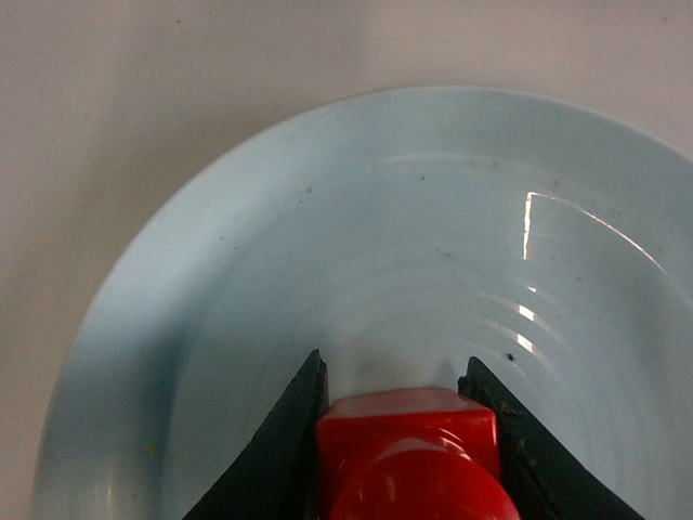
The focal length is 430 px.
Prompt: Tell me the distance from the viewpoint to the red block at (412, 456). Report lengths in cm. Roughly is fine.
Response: 7cm

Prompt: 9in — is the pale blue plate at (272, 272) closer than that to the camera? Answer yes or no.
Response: Yes

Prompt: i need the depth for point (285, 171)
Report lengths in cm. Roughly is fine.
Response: 12cm

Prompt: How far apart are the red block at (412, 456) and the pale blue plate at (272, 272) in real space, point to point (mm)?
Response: 66mm

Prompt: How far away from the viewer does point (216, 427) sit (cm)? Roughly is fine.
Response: 11cm

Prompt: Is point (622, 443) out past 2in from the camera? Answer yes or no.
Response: Yes

